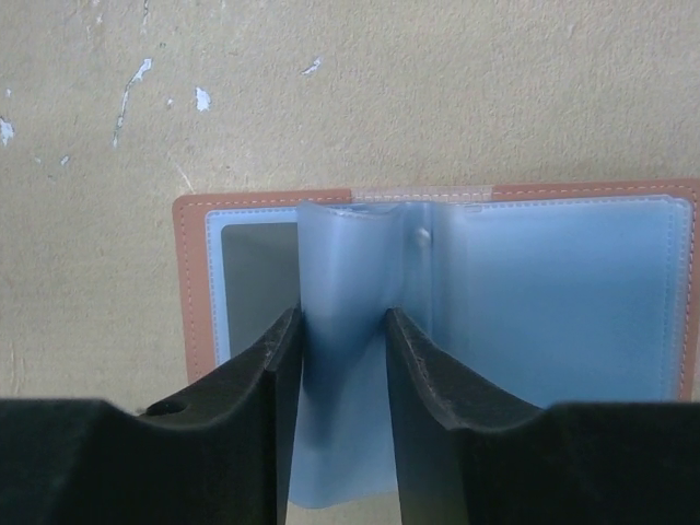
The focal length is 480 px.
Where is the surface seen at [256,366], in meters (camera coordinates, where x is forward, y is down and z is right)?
(0.096, 0.021, -0.019)

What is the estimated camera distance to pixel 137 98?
15.4 cm

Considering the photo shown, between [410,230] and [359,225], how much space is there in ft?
0.07

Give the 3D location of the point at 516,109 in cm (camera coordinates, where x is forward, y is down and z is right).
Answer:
(14.1, -4.5, 5.0)

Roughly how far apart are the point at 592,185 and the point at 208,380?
0.12 metres

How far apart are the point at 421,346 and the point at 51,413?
8.5cm

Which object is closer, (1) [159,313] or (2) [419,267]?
(2) [419,267]

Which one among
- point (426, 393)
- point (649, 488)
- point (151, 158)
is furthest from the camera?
point (151, 158)

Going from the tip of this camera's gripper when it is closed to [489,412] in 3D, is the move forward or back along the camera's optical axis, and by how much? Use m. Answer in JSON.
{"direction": "back", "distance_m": 0.077}

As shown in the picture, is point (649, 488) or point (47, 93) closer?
point (649, 488)

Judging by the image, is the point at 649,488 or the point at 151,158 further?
the point at 151,158

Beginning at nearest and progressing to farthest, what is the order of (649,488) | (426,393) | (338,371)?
(649,488)
(426,393)
(338,371)

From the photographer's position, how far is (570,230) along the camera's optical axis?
14.0cm

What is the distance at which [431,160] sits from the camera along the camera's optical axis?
0.15 meters

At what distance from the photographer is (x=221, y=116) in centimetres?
15.2

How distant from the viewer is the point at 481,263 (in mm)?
144

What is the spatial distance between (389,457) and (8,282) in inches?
5.89

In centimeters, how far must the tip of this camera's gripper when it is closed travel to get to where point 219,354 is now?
5.0

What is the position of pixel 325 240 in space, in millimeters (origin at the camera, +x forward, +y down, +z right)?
(131, -6, -7)

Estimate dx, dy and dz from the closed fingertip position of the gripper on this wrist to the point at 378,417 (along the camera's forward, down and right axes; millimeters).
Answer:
(-1, 31, 11)

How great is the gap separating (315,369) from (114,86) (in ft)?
0.37

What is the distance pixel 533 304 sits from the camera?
0.472ft

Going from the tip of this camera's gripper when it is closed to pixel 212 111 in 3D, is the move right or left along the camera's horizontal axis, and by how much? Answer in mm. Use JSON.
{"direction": "left", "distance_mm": 42}

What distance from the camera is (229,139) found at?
0.15 metres

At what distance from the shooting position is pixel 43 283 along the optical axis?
0.556 feet

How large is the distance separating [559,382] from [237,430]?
11.9cm

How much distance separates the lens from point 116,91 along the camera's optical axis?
0.15 m
